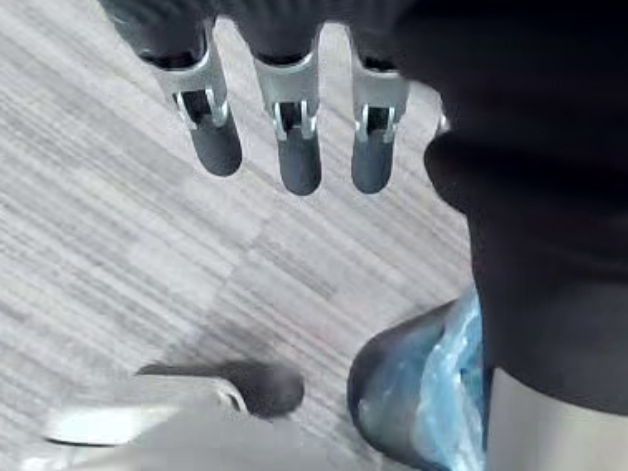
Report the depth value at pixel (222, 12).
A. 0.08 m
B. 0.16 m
A
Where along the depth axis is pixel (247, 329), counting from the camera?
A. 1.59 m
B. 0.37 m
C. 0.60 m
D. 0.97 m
C
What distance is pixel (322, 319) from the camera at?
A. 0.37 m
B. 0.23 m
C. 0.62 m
C
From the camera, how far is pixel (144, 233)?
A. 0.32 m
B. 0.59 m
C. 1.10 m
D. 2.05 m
B
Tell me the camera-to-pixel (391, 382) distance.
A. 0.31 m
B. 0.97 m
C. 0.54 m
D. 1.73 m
C
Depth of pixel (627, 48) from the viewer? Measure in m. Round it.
0.04 m.
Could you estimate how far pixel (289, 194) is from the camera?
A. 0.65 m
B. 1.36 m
A
